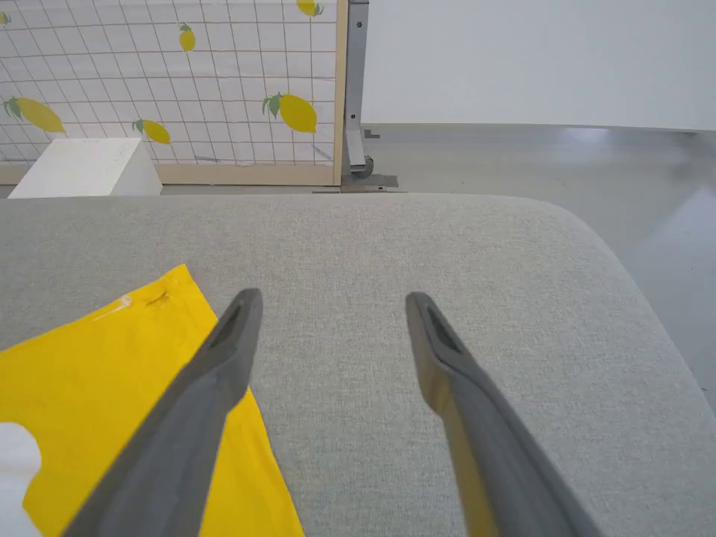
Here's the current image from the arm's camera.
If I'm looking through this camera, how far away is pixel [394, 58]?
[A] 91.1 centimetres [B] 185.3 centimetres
A
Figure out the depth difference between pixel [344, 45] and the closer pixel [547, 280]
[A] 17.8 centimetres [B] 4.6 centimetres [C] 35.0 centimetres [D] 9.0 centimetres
C
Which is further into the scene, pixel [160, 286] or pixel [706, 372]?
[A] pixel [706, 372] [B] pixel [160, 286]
A
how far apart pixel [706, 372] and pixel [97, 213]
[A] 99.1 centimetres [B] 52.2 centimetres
A
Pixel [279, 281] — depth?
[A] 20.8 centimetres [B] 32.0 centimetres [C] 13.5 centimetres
B
